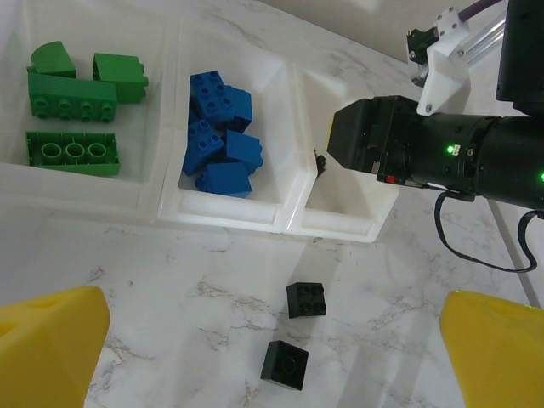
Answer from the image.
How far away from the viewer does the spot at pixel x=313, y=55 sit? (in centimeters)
52.9

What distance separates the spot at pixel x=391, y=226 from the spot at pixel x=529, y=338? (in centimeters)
40.2

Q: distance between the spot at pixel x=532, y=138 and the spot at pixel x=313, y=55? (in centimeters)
40.2

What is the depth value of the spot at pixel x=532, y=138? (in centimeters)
18.9

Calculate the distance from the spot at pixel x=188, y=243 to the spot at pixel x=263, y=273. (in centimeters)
8.0

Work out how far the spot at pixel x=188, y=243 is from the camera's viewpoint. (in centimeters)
30.4

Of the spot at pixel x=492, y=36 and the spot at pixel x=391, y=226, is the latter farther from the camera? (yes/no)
no

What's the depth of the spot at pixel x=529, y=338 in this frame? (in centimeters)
6.6

